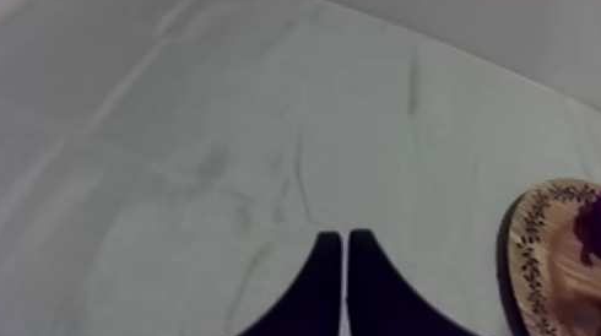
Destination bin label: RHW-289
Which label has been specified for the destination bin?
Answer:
RHW-289
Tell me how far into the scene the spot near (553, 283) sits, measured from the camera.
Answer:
35.8cm
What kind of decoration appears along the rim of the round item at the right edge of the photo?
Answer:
The rim bears a dark, leafy, vine-like pattern on a light tan background.
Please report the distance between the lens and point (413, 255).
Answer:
36.8cm
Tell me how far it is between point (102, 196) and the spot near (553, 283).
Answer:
38.1cm
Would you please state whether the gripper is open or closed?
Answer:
Almost fully closed
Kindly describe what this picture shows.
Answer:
The picture shows two dark gripper fingers above a creased, pale grey-white surface, with part of a round brown dish or board holding a dark reddish-purple item at the right edge.
